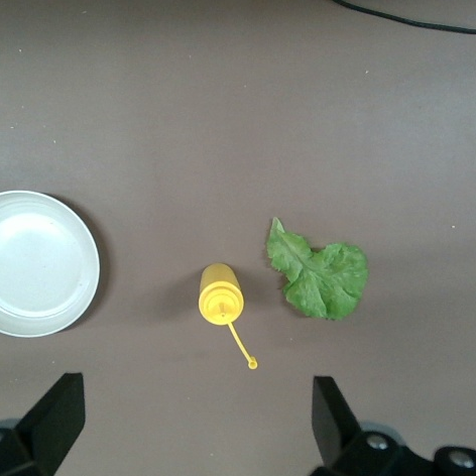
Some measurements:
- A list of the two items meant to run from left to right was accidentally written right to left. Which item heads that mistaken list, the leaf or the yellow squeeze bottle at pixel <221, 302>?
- The leaf
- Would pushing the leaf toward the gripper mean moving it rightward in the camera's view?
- No
